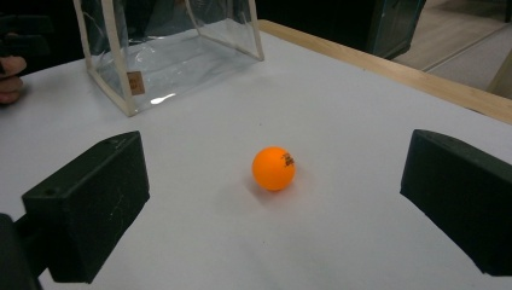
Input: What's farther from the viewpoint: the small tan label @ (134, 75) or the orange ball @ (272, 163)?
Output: The small tan label.
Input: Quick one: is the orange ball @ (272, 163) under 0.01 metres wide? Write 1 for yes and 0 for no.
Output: 0
